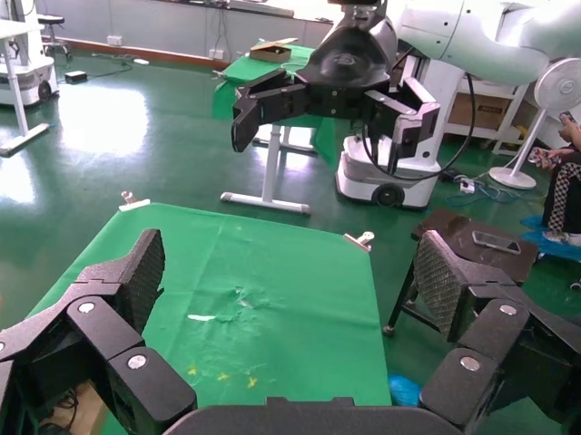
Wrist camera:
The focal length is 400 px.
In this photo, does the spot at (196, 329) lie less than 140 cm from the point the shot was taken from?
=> Yes.
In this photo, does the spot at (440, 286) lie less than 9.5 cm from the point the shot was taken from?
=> No.
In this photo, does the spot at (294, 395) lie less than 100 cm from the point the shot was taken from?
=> Yes.
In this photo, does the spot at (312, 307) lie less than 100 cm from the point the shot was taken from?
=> Yes.
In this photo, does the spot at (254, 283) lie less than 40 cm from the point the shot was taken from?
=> No.
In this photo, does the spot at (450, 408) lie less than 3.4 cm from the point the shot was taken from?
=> No.
